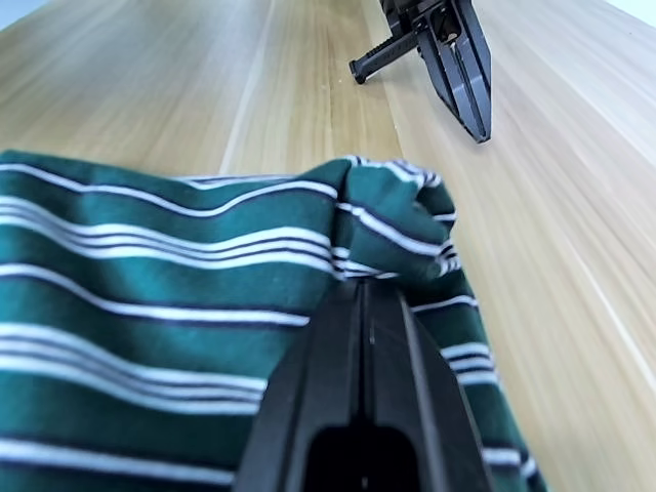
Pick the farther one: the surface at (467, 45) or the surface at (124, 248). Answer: The farther one is the surface at (467, 45).
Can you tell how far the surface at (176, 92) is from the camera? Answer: Roughly 0.224 meters.
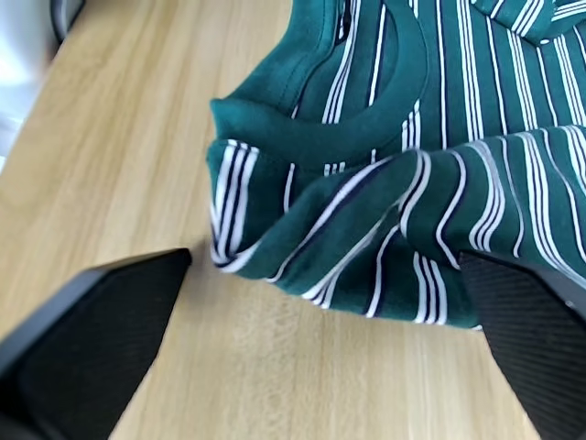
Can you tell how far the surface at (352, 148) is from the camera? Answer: Roughly 0.125 meters.
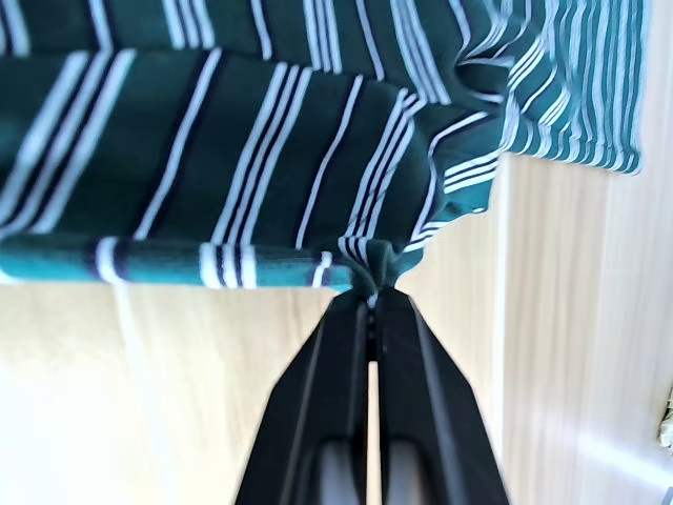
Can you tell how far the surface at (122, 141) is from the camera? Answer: Roughly 0.096 meters.
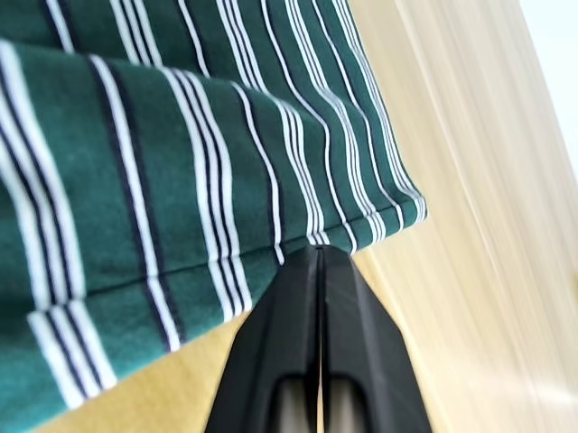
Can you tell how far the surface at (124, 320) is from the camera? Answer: Roughly 0.083 meters.
